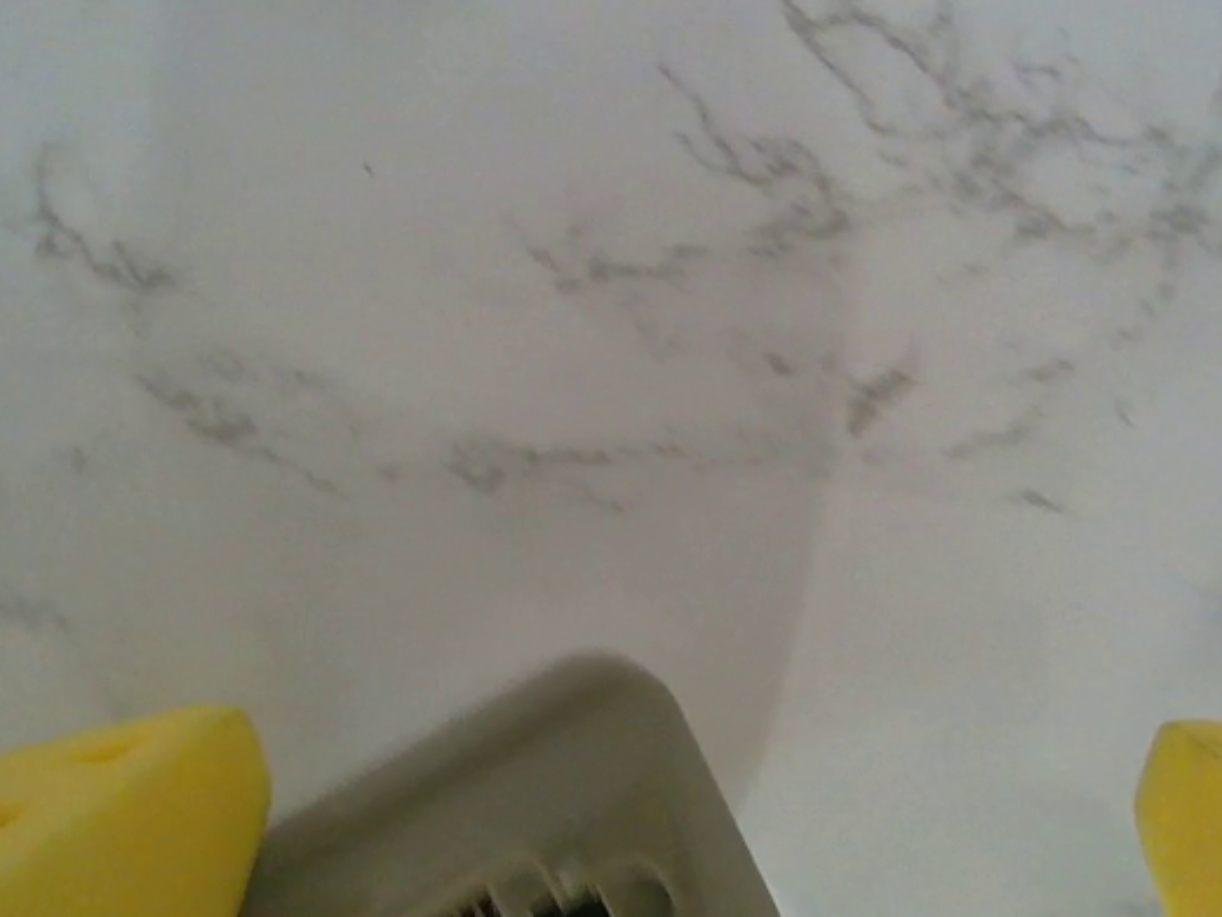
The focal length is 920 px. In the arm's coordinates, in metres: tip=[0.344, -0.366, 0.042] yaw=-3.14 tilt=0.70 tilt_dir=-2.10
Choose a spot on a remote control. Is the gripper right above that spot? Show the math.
Remote control: pixel (583, 788)
Going straight down, the gripper lands at: (672, 744)
Offset right in the image: about -0.010 m
Offset up in the image: about -0.004 m
Image right, in the arm's axes = (cos(yaw), sin(yaw)) = (cos(-3.14), sin(-3.14)) = (-1.000, -0.002)
Image up, in the arm's axes = (-sin(yaw), cos(yaw)) = (0.002, -1.000)
Move = offset right * image right + offset up * image up = -0.010 * (-1.000, -0.002) + (-0.004) * (0.002, -1.000) = (0.010, 0.004) m
Target = tip + move = (0.344, -0.366) + (0.010, 0.004) = (0.354, -0.362) m
Length of the move = sqrt(0.010^2 + 0.004^2) = 0.011 m
Lined up (within 0.02 m)? 0.011 < 0.02, so yes
